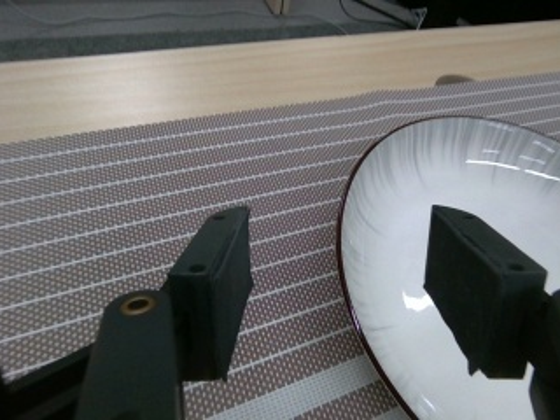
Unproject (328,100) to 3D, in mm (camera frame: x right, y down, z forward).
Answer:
(32, -72, 250)

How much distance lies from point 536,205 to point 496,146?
0.041m

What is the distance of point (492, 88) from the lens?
11.20 inches

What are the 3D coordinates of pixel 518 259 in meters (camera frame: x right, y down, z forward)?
(0.047, 0.010, 0.070)

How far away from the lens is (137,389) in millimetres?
51

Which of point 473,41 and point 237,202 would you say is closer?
point 237,202

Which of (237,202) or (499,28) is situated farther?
(499,28)

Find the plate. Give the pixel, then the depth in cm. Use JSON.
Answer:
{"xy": [538, 200], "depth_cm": 20.4}

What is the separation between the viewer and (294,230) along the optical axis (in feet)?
0.616

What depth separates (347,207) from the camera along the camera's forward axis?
0.518 feet

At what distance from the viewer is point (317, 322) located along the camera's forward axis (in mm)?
162

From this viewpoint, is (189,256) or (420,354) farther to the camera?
(420,354)

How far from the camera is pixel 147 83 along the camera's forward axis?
238mm

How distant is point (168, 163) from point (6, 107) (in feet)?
0.302

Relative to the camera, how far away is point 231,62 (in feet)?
0.853

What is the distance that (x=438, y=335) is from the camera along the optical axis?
0.534 ft

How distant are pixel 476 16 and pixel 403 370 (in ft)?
4.666

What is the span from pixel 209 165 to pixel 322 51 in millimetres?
141
